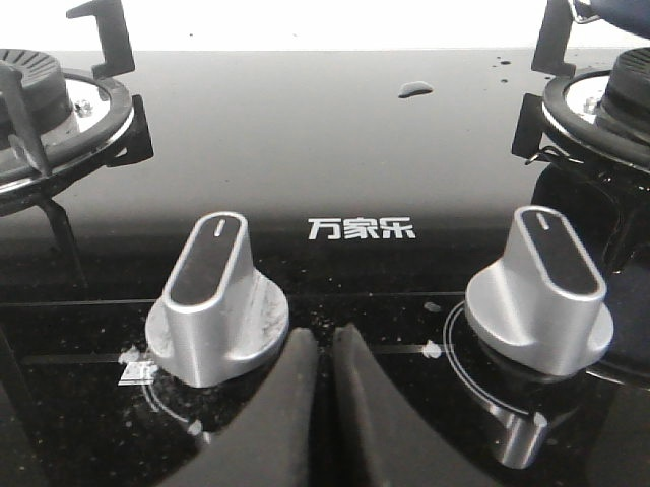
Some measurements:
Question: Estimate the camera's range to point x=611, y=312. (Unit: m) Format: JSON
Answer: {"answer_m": 0.180}

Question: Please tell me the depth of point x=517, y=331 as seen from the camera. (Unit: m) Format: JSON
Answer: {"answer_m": 0.147}

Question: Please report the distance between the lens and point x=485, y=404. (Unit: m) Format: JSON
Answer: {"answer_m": 0.150}

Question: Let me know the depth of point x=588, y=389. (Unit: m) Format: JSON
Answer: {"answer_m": 0.154}

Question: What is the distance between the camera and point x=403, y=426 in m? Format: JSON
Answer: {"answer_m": 0.075}

